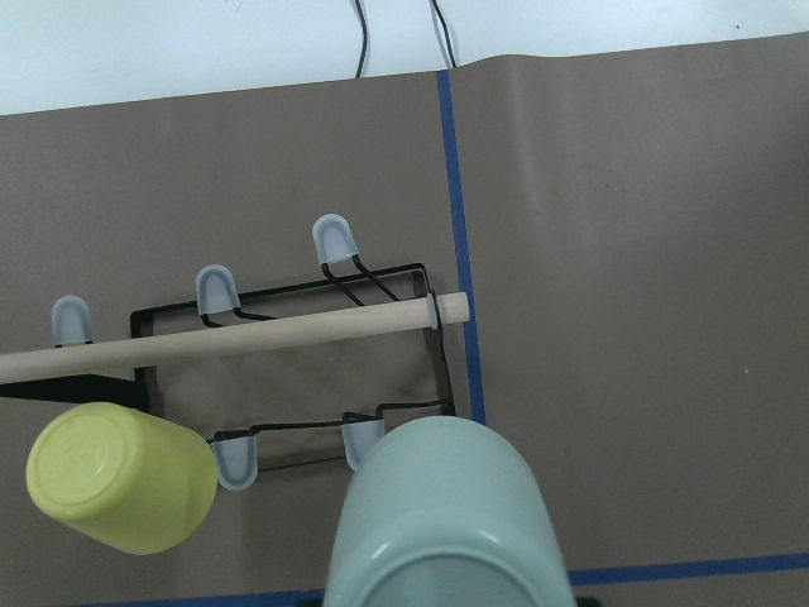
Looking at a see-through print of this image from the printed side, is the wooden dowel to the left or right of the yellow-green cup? Right.
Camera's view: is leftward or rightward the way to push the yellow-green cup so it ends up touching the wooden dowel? Rightward.
